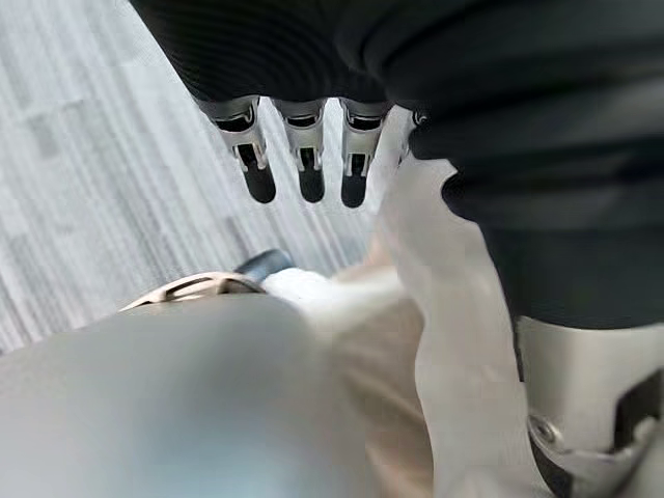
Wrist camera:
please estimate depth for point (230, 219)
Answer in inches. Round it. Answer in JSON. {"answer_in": 22}
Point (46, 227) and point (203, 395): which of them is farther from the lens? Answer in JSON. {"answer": "point (46, 227)"}
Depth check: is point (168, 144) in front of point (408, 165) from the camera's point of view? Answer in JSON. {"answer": false}
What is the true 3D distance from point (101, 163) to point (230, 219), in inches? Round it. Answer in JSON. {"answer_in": 9}
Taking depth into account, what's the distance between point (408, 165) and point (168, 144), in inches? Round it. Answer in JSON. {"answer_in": 21}
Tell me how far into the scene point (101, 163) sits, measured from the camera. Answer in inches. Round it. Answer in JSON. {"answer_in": 21}
